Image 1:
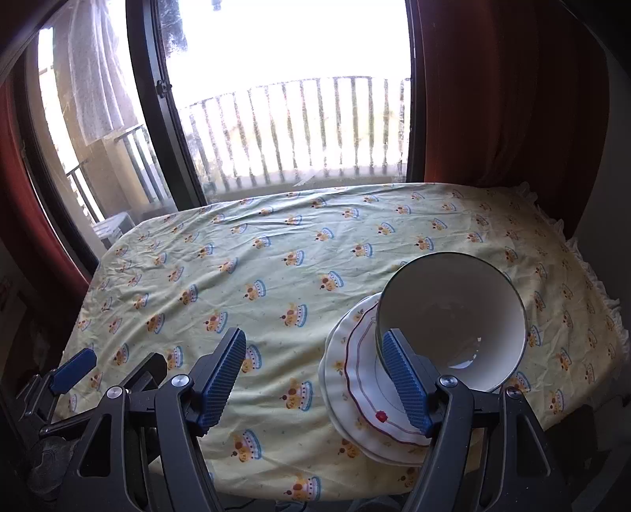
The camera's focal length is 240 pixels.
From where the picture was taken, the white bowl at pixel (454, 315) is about one hundred eighty millimetres away.
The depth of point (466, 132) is four hundred thirty-seven millimetres.
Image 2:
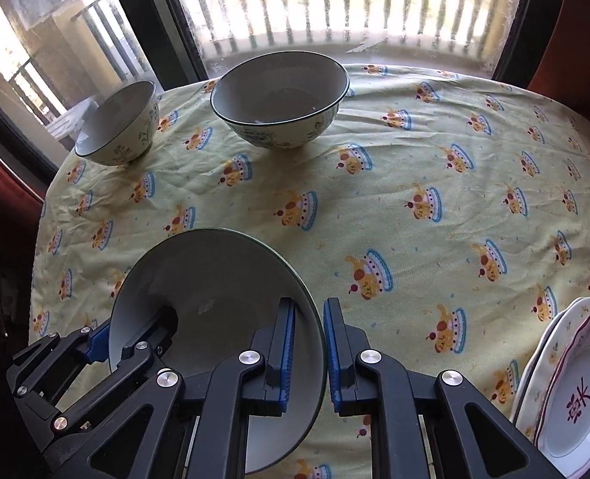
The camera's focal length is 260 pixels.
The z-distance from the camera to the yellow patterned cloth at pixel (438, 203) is two hundred sixteen millimetres.
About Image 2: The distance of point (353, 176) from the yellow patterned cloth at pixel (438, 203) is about eighty-four millimetres.
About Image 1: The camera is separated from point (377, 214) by four hundred seventy-eight millimetres.
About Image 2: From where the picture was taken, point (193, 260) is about one hundred thirty-six millimetres away.
